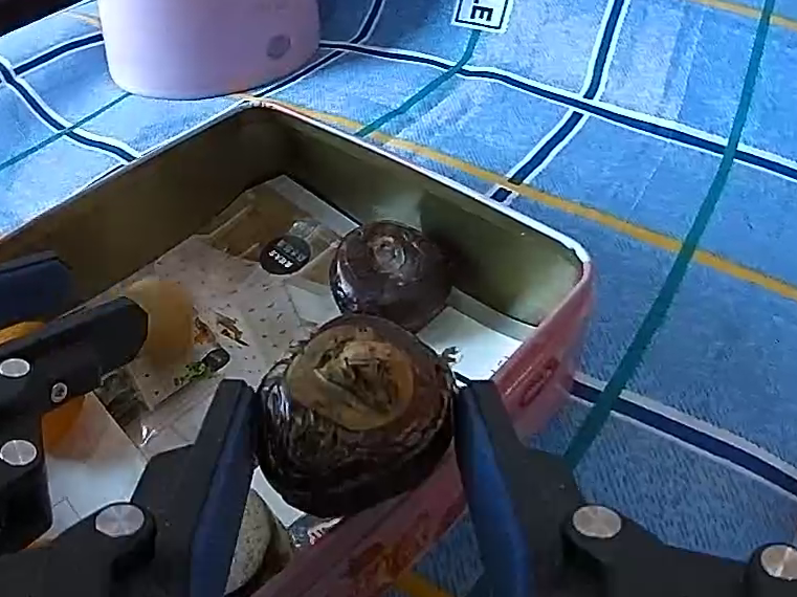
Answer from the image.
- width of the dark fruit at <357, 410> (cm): 3.8
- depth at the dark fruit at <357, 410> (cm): 10.7
